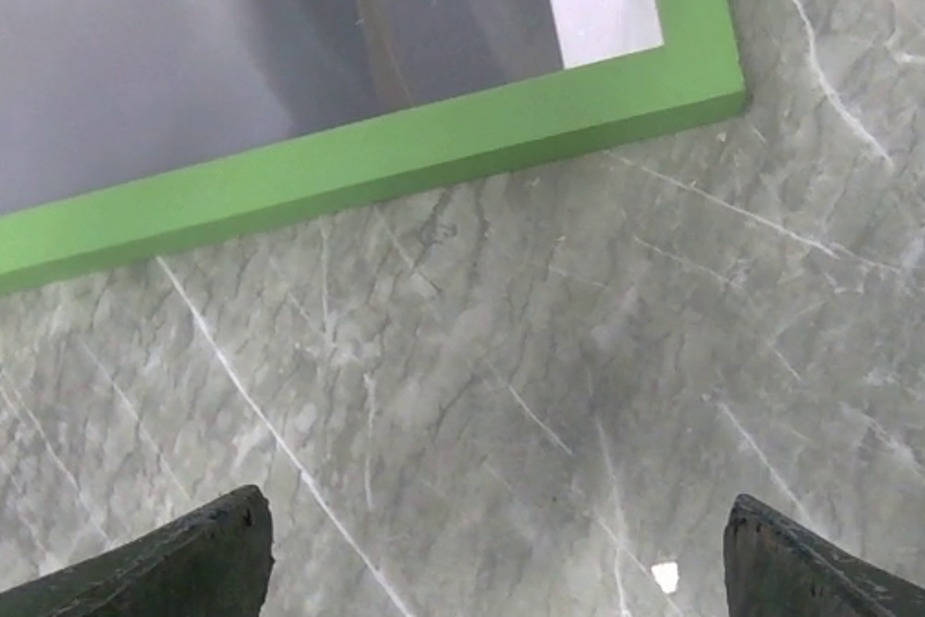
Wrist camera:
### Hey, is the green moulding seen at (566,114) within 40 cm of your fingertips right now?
Yep.

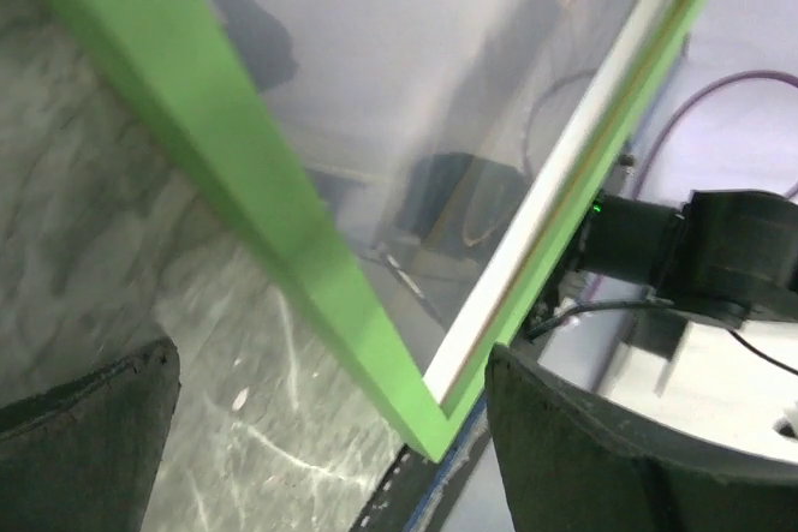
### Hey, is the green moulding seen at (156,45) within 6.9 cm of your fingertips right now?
Nope.

